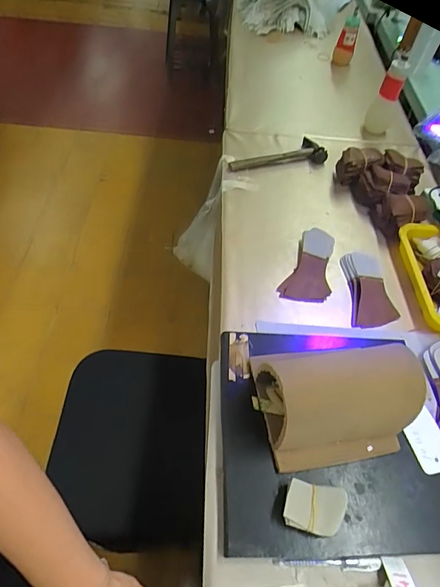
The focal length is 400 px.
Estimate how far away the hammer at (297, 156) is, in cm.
96.2
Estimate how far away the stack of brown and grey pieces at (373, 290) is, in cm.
74.7
